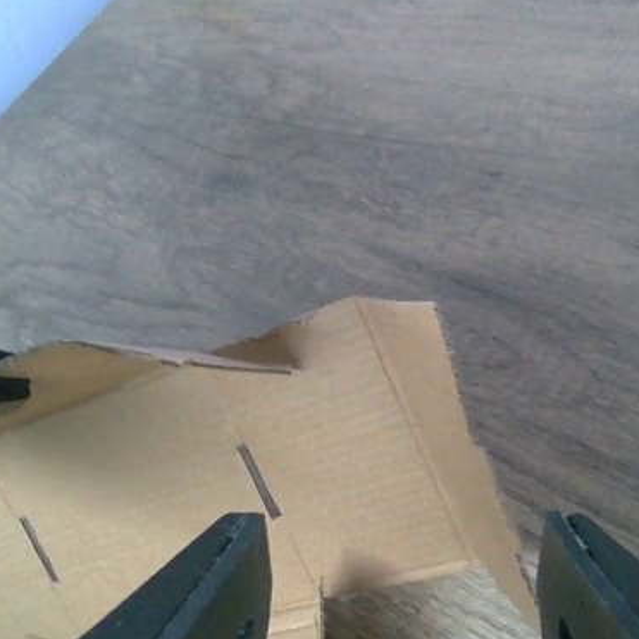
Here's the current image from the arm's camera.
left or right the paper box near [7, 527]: Left
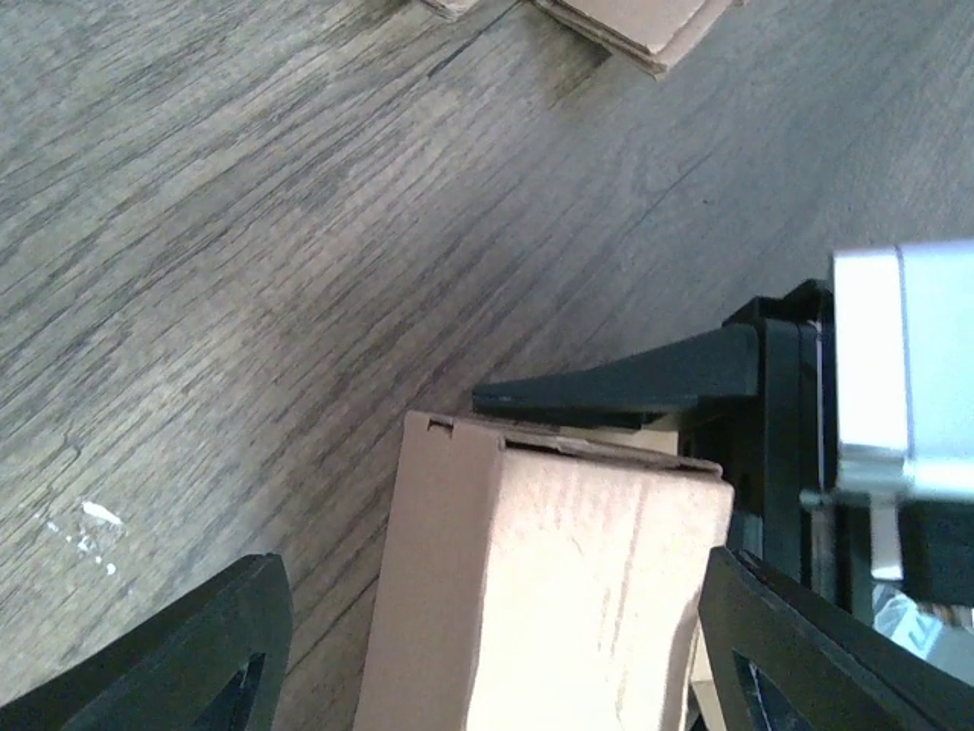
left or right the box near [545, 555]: Right
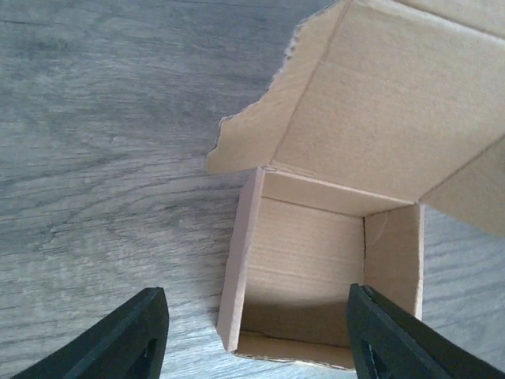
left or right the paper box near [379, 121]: Right
